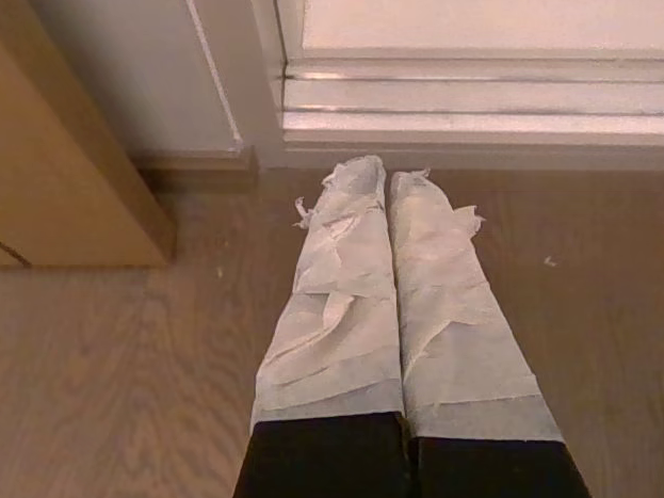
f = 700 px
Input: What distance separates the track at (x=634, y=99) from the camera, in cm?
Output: 73.6 centimeters or so.
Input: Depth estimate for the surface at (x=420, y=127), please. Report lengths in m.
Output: 0.738 meters, roughly.
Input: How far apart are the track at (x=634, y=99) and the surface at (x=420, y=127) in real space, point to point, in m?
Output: 0.229 meters or so.
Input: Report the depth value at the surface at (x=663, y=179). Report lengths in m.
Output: Depth: 0.781 meters.
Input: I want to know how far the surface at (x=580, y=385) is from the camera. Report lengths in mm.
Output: The depth is 704 millimeters.
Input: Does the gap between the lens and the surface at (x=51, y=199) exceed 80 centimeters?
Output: nope
